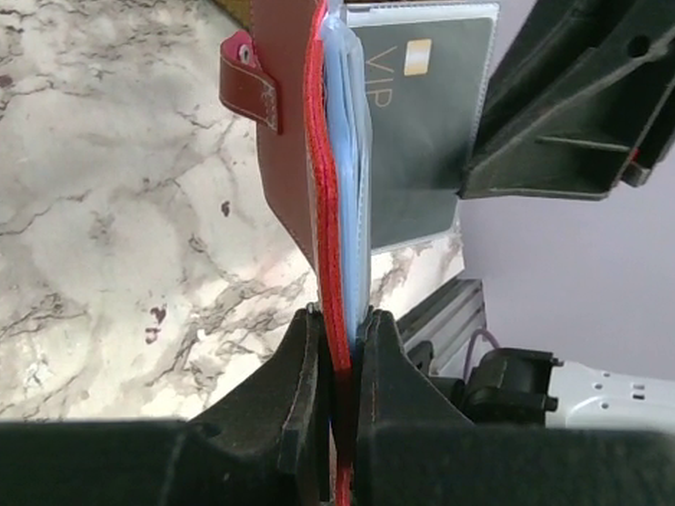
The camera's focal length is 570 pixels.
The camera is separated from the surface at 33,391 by 239 millimetres.
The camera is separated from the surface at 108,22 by 277 millimetres.
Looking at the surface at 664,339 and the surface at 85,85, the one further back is the surface at 664,339.
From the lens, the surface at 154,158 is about 298 millimetres away.
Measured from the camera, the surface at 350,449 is 39 millimetres away.
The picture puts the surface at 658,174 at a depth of 647 millimetres.
